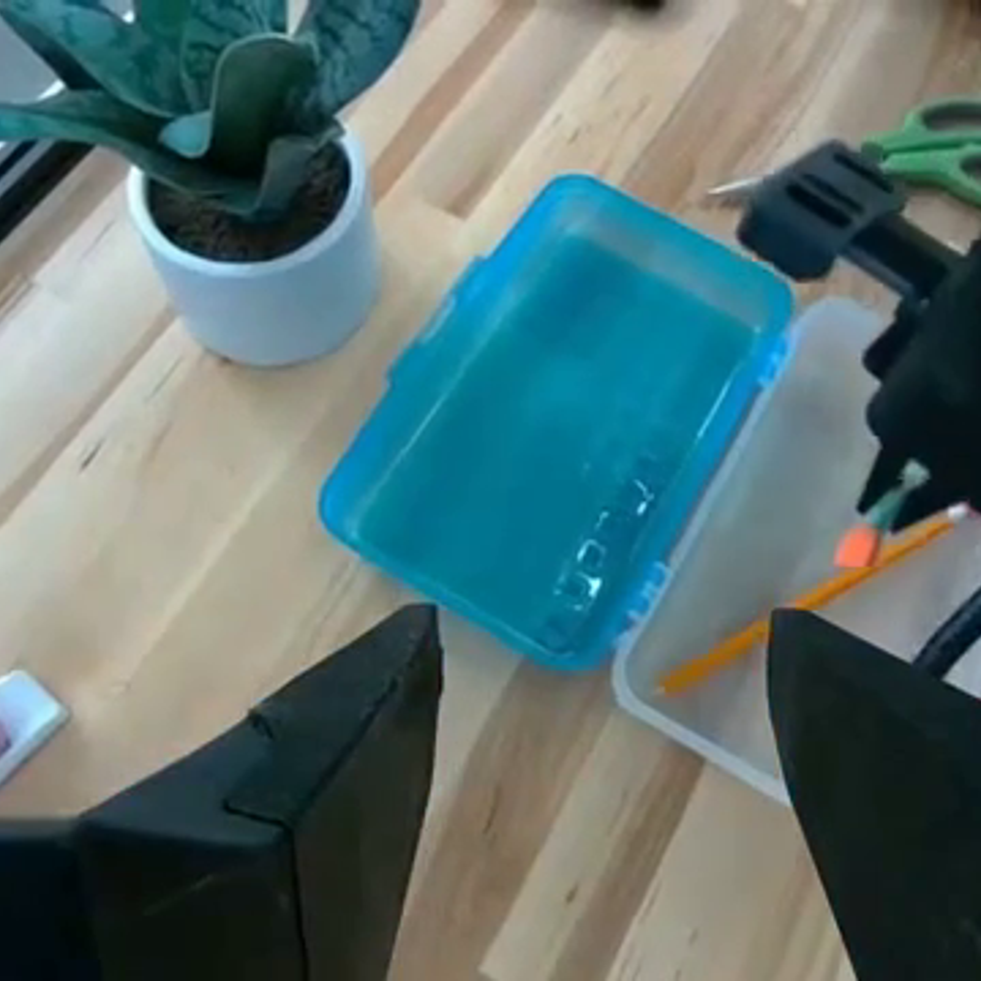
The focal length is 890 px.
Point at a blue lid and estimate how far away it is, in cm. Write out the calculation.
Location: (519, 478)
Edges: (422, 335), (702, 493)
Apparent size = √((702 - 422)² + (493 - 335)²) = 322 px
Physical size ≈ 14.5 cm
Distance = focal length · physical size / apparent size = 890 · 14.5 / 322 = 40.1 cm
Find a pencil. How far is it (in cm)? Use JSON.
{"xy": [712, 666], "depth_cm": 37.4}
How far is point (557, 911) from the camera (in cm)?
33.9
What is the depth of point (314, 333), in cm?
39.3
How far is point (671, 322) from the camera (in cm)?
43.3
